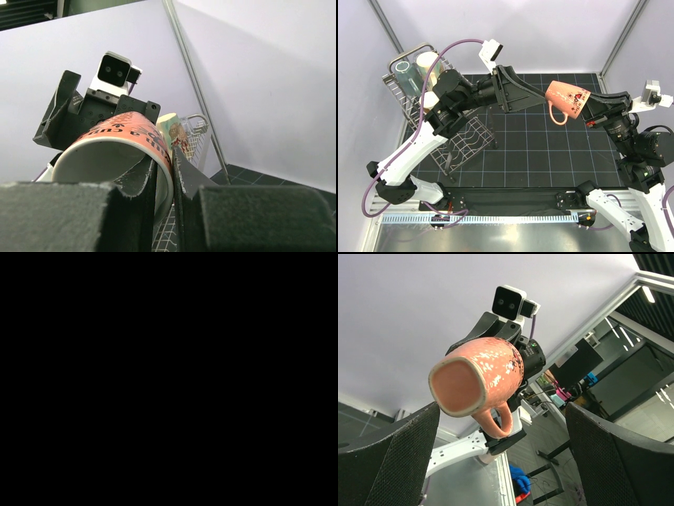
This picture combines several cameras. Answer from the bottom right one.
- Which side would I find the mug near column 477, row 376 on relative to my fingers, left or right?
- From what I can see, left.
- fingertips to the mug near column 477, row 376, forward component along the gripper's axis only, in centimetres?
- 1.3 cm along the approach axis.
